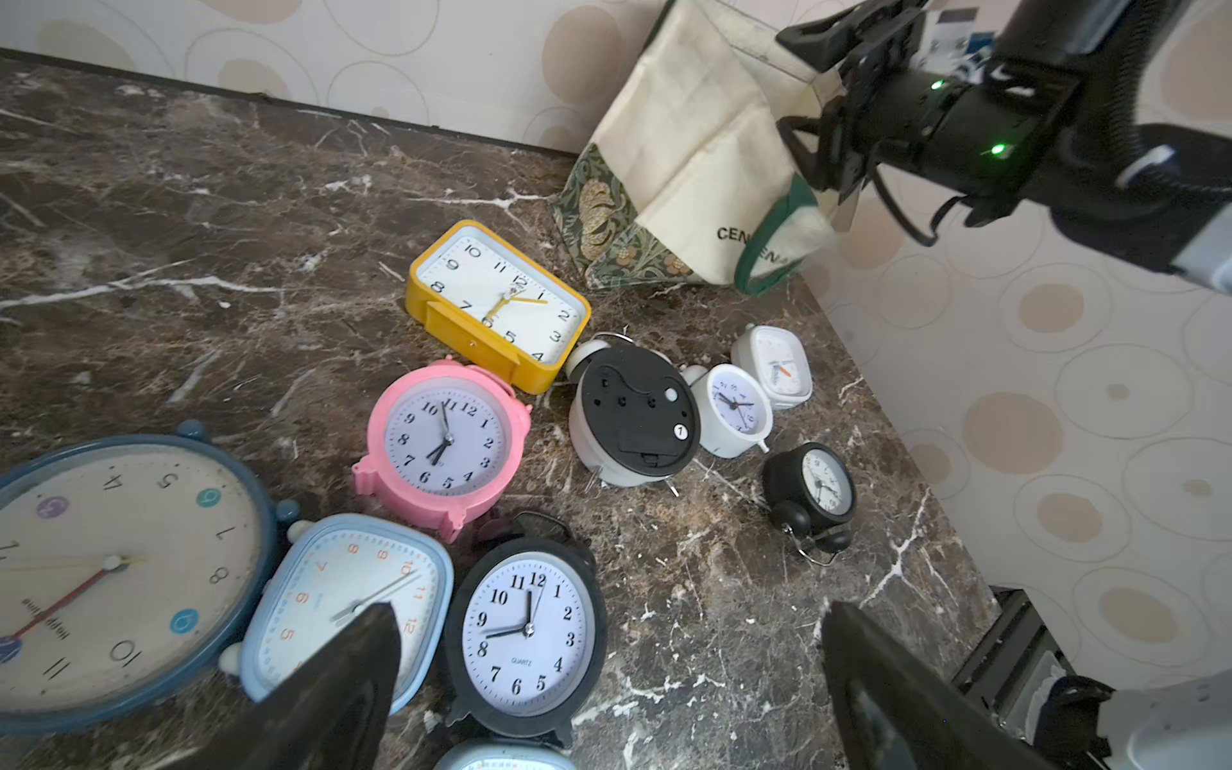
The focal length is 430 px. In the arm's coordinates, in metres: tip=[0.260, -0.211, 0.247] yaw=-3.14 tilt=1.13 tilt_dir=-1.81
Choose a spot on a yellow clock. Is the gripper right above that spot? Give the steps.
Yellow clock: pixel (485, 300)
Spot straight below the gripper: (454, 673)
Error right in the picture ≈ -0.025 m (measured in the arm's xy plane; from this camera angle, the point appears right of the landing spot)
Error up in the picture ≈ 0.261 m
Picture right, in the arm's axes = (cos(yaw), sin(yaw)) = (cos(-3.14), sin(-3.14)) = (-1.000, -0.002)
Picture up, in the arm's axes = (-sin(yaw), cos(yaw)) = (0.002, -1.000)
Move = error right × picture right + error up × picture up = -0.025 × (-1.000, -0.002) + 0.261 × (0.002, -1.000) = (0.026, -0.261) m
Target = tip + move = (0.260, -0.211) + (0.026, -0.261) = (0.286, -0.472) m
Distance to move = √(0.026² + (-0.261)²) = 0.262 m
Lined up (within 0.02 m)? 0.262 ≥ 0.02, so no
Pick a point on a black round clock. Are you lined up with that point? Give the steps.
Black round clock: pixel (523, 640)
Spot straight below the gripper: (454, 673)
Error right in the picture ≈ 0.041 m
Error up in the picture ≈ 0.018 m
Picture right, in the arm's axes = (cos(yaw), sin(yaw)) = (cos(-3.14), sin(-3.14)) = (-1.000, -0.002)
Picture up, in the arm's axes = (-sin(yaw), cos(yaw)) = (0.002, -1.000)
Move = error right × picture right + error up × picture up = 0.041 × (-1.000, -0.002) + 0.018 × (0.002, -1.000) = (-0.041, -0.018) m
Target = tip + move = (0.260, -0.211) + (-0.041, -0.018) = (0.219, -0.229) m
Distance to move = √((-0.041)² + (-0.018)²) = 0.045 m
Lined up (within 0.02 m)? 0.045 ≥ 0.02, so no
